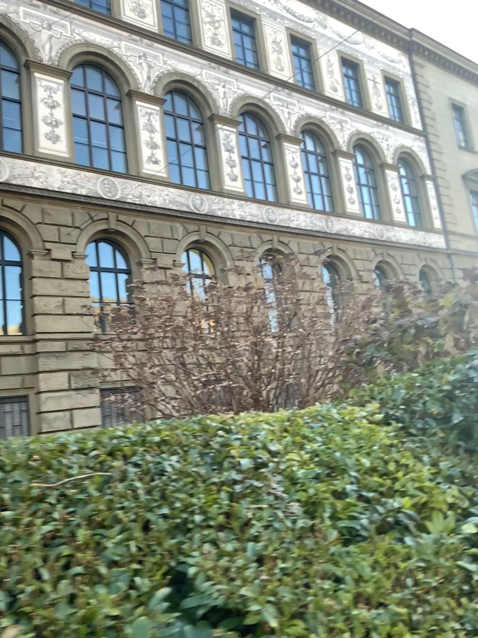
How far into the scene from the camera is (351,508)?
162cm

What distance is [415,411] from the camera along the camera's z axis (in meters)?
2.44

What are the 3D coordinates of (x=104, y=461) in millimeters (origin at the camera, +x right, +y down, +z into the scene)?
(-417, 466, 1650)

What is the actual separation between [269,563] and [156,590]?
0.29m

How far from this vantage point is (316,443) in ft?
6.59

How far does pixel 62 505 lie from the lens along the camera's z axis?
1.37 meters

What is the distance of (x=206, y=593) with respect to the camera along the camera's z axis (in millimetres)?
1156

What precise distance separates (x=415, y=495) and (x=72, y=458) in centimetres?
113

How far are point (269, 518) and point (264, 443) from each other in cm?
48

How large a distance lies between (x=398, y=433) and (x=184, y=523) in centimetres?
122

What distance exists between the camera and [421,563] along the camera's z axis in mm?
1424

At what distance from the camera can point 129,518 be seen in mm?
1368

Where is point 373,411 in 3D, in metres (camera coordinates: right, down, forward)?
(0.64, 0.47, 2.49)

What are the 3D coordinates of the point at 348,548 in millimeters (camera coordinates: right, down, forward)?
(295, 629, 1405)

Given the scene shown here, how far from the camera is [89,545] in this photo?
123cm

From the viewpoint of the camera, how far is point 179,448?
1826 millimetres
